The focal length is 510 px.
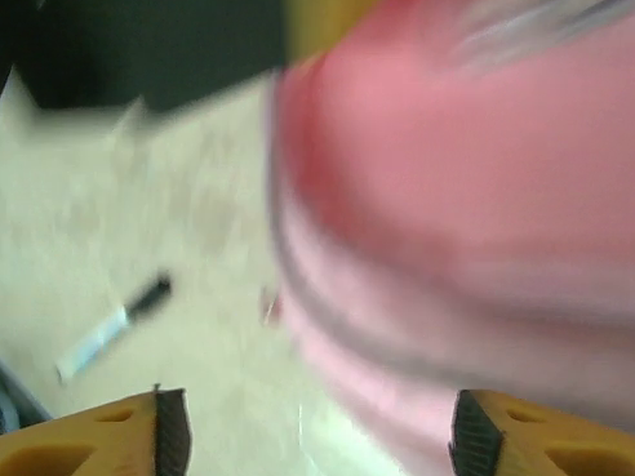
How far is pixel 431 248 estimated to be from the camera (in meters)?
0.237

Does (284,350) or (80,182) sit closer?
(284,350)

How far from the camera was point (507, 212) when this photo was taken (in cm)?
21.8

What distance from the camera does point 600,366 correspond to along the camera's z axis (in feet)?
0.627

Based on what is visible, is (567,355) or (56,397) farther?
(56,397)

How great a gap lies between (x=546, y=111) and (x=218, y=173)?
209 millimetres

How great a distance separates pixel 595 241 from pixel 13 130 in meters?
0.576

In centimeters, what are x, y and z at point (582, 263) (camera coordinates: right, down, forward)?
(10.6, 1.0, 20.0)

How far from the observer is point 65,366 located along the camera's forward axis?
41.9 cm

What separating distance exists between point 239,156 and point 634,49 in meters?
0.223

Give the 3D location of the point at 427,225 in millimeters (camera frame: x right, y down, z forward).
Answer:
(52, -6, 239)

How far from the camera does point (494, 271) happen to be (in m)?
0.219

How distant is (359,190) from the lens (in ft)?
0.849

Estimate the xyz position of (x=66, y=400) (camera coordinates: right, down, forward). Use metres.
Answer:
(-0.205, 0.133, 0.411)

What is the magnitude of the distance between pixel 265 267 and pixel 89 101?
24.1 cm

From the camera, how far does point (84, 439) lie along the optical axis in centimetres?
7.2

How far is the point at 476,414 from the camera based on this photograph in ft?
0.274

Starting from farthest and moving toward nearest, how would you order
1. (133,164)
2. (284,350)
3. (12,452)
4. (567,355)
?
(133,164) > (284,350) > (567,355) > (12,452)

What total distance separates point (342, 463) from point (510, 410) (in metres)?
0.196

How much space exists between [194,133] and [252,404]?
0.191 m

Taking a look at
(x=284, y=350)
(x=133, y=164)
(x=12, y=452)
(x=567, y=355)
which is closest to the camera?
(x=12, y=452)

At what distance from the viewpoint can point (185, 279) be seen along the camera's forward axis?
1.133 ft

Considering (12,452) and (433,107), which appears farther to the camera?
(433,107)
